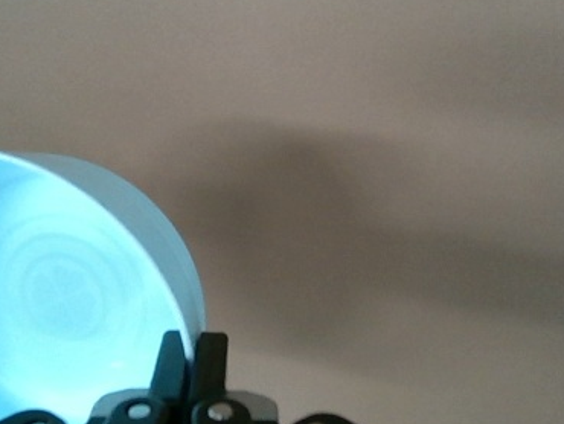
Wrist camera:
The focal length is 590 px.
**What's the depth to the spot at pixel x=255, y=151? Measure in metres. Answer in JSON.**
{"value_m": 0.272}

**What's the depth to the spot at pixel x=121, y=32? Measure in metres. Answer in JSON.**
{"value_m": 0.262}

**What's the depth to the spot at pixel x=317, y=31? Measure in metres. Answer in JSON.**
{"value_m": 0.244}

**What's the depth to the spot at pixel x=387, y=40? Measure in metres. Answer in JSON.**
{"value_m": 0.240}

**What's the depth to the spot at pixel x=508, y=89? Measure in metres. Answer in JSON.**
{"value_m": 0.239}

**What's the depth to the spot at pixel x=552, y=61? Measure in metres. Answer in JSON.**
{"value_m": 0.231}

